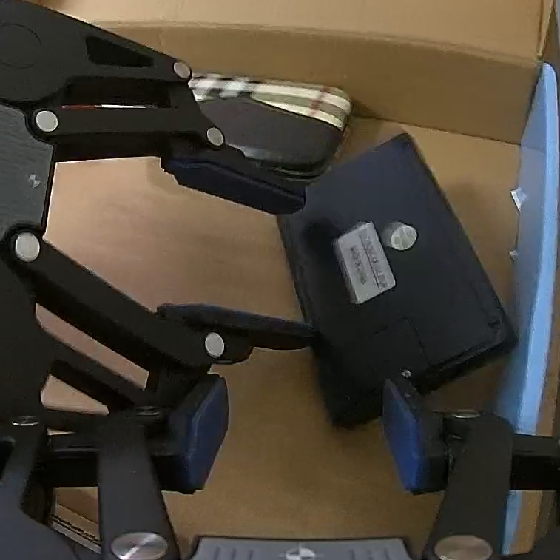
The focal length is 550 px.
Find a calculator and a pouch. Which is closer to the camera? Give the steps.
Calculator: at (397, 272), depth ≈ 20.0 cm
Pouch: at (278, 117), depth ≈ 26.5 cm
Depths: 20.0 < 26.5
Closer: calculator
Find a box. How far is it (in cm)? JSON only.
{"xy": [186, 235], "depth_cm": 25.8}
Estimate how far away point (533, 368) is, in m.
0.144
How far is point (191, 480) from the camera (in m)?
0.096
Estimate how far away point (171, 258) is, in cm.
25.0
